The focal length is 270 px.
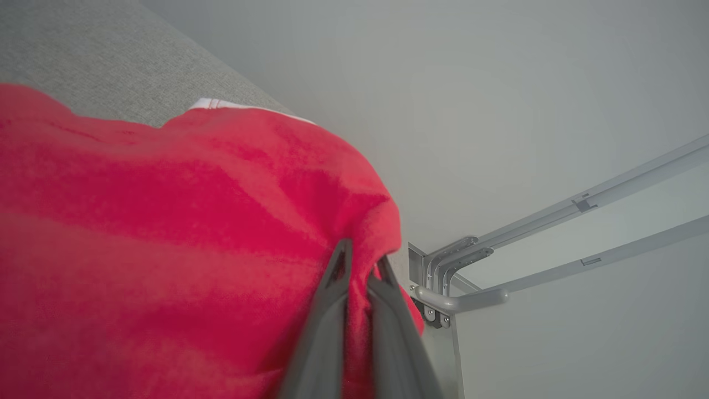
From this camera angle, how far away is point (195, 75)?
222mm

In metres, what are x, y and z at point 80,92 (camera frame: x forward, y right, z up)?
(0.154, -0.162, 0.076)

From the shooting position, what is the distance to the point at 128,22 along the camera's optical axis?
0.206 metres

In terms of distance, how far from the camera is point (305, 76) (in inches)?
18.50

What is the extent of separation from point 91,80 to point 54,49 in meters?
0.028

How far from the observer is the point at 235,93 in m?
0.246

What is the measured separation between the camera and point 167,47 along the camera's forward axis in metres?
0.218

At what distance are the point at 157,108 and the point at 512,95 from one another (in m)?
0.485

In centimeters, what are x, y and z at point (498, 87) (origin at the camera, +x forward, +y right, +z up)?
(43.7, 23.2, 21.7)

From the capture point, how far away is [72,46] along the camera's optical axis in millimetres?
164

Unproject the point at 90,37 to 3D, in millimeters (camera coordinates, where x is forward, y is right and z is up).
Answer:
(175, -180, 125)

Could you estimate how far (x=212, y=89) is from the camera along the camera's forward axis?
0.228 metres

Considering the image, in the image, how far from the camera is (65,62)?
0.156 m

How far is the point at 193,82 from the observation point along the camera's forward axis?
0.710 ft

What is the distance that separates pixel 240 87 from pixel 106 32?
0.099 m
